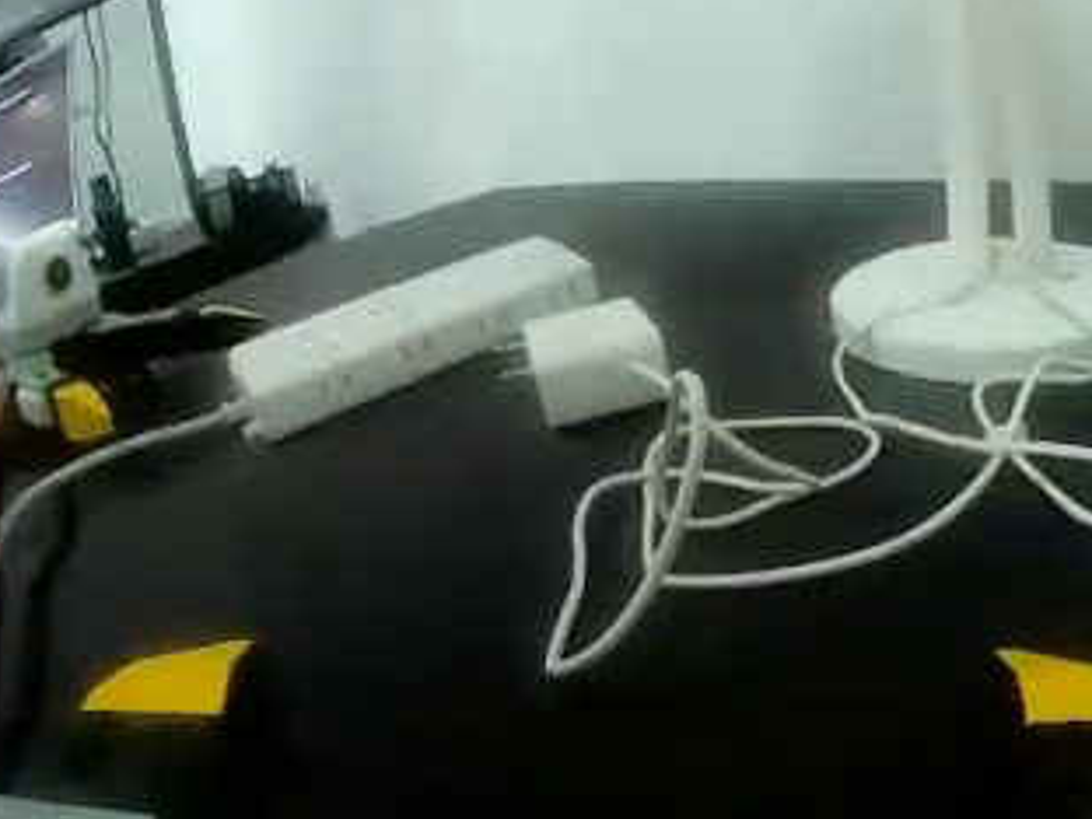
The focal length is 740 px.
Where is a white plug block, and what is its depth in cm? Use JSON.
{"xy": [593, 355], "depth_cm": 28.2}
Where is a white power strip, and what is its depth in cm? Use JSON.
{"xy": [334, 362], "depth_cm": 33.4}
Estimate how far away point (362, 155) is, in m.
1.345
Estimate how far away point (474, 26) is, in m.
0.964
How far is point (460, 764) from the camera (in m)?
0.137
